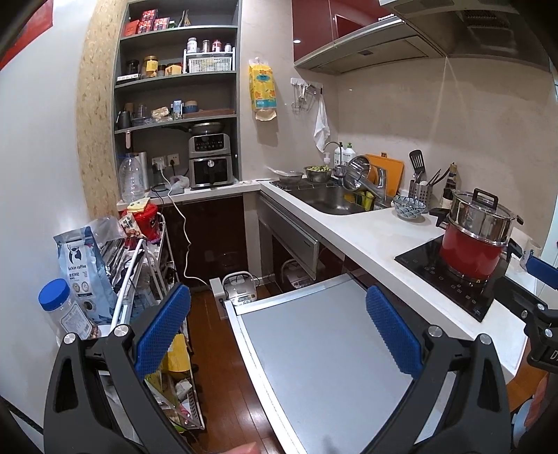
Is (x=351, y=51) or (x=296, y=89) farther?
(x=296, y=89)

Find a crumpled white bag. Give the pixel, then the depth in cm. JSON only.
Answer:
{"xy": [178, 182], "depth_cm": 121.3}

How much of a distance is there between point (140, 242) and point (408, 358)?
78.6 cm

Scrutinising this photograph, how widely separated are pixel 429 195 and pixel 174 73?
150.9 cm

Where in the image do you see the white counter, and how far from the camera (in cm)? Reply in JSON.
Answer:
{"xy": [369, 238], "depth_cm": 60.9}

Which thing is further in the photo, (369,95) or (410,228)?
(369,95)

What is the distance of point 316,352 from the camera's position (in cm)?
39.6

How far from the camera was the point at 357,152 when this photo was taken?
4.199 ft

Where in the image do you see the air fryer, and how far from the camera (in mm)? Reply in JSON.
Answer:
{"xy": [210, 162], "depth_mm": 1122}

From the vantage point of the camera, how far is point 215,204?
4.317 feet

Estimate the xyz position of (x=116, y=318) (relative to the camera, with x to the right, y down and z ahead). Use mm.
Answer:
(-344, 193, 333)

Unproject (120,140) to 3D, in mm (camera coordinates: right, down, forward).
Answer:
(-924, -517, 940)

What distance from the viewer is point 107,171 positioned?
85.2 centimetres

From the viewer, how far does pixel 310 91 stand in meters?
1.214

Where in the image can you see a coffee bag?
(82, 262)

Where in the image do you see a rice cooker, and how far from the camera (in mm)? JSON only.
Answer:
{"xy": [240, 290], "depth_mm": 1377}

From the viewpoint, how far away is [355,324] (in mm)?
458

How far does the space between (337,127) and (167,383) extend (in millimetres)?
1789

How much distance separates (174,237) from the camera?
4.057 feet

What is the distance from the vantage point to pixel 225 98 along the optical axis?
48.10 inches

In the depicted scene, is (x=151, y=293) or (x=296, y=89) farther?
(x=296, y=89)

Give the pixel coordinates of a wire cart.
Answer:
[146,279]

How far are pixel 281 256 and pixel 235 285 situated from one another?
39.4 centimetres
